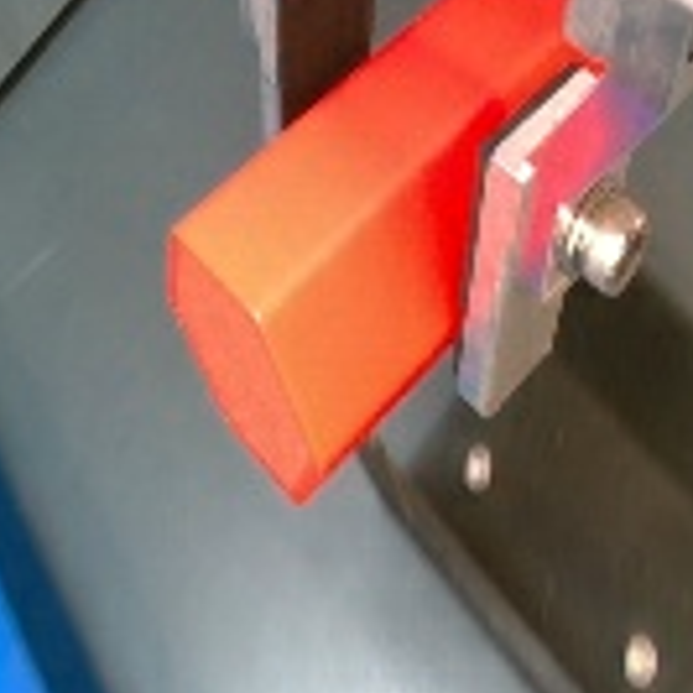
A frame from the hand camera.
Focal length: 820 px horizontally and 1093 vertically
**How much farther off is the surface at x=122, y=440 than the surface at x=622, y=669?**
7.2cm

**Can you see whether the surface at x=184, y=508 or the surface at x=518, y=294 is farther from the camera?**
the surface at x=184, y=508

**Could you estimate how far the surface at x=518, y=143 is from the camera?**
11.6cm

**Determine whether the surface at x=403, y=310 is positioned at a distance of less than 20cm from the camera.**
yes

